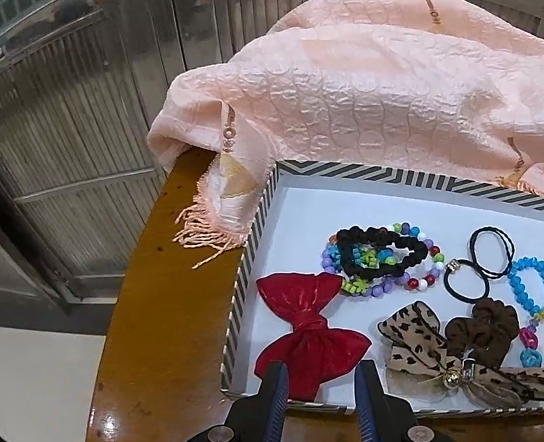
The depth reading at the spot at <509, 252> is 27.3 cm.
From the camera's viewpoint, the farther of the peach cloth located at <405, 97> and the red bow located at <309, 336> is the peach cloth.
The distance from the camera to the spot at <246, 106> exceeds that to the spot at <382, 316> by 10.5 cm.
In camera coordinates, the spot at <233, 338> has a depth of 22.7 cm.
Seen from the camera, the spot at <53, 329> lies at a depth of 121.9 cm.
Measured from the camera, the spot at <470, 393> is 19.5 cm away.
